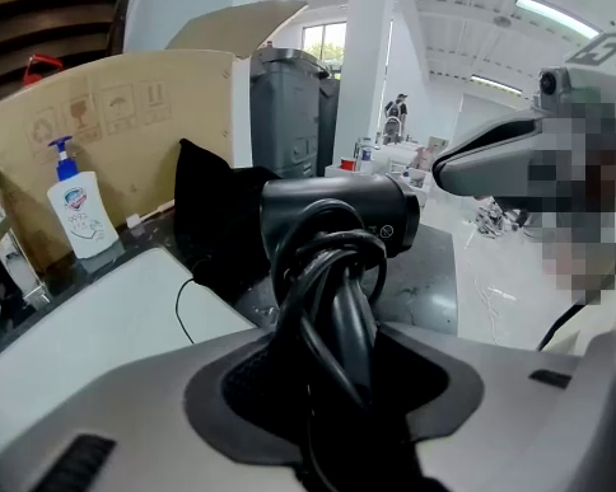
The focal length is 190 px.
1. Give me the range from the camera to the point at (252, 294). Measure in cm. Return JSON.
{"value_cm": 18.7}
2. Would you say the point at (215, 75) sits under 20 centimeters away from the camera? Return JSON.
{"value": false}
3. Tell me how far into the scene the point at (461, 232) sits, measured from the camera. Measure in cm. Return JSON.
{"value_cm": 198.2}
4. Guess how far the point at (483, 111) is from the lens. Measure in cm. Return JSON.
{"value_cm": 306.4}
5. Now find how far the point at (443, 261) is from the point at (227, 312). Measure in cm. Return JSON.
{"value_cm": 26.4}
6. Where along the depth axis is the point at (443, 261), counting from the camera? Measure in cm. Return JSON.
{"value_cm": 22.0}
